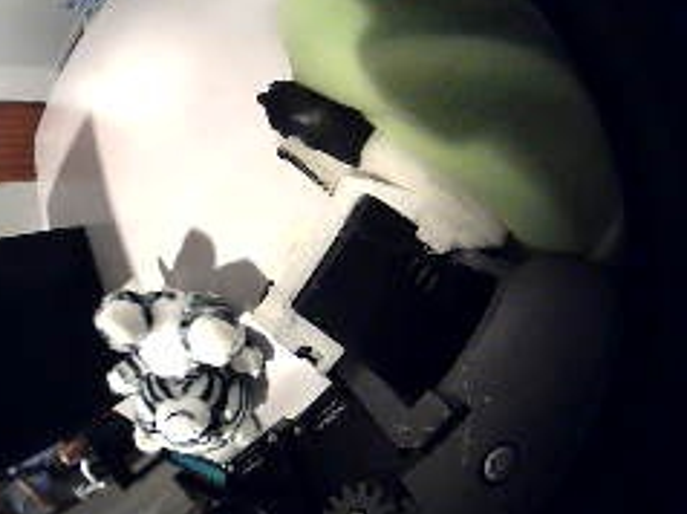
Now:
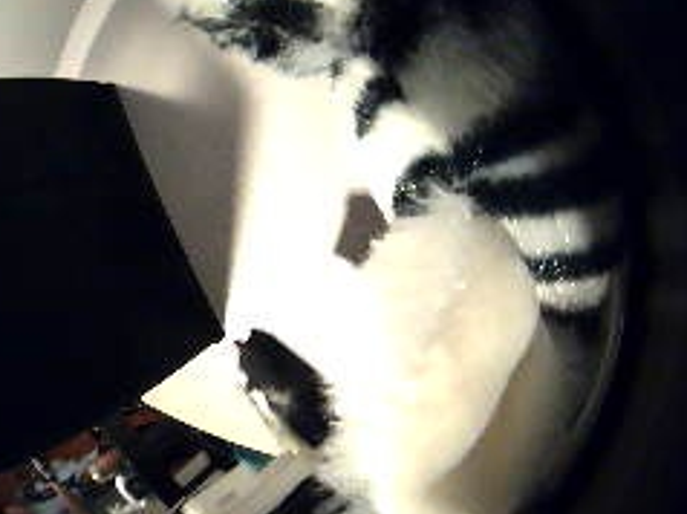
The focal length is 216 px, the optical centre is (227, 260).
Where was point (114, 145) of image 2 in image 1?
[88, 290]
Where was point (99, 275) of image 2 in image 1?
[90, 364]
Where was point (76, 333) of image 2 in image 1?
[84, 387]
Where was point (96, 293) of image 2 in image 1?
[90, 371]
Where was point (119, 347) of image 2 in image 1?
[100, 391]
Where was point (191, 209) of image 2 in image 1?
hidden
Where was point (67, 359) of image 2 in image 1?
[82, 396]
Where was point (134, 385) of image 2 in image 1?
[105, 404]
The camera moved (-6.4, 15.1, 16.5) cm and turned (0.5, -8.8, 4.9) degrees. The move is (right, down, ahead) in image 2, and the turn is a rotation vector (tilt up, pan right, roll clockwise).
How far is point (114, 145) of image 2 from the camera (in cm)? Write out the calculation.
Match in image 1: (88, 290)
Lens distortion: too large to triangulate
Depth by eye ≈ 14.5 cm
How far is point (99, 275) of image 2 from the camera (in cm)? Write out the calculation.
Match in image 1: (90, 364)
Lens distortion: too large to triangulate
Depth by eye ≈ 10.9 cm
